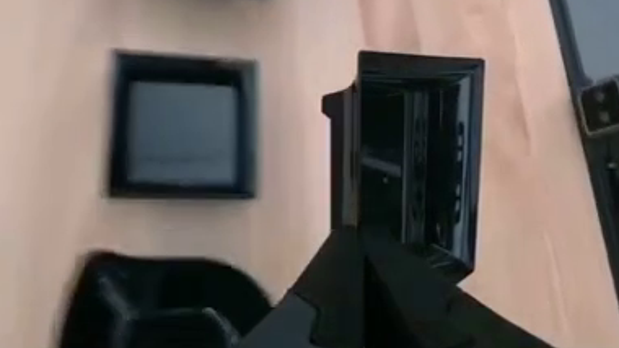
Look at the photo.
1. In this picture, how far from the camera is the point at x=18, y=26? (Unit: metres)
Roughly 0.233 m from the viewpoint.
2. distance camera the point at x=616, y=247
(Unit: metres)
0.470 m from the camera.
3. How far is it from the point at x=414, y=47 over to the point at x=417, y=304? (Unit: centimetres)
Just about 41.5 cm.
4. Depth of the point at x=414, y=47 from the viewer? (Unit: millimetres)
The depth is 458 mm.
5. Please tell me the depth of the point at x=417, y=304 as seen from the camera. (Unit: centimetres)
Maybe 7.2 cm.
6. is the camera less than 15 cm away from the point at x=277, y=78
no
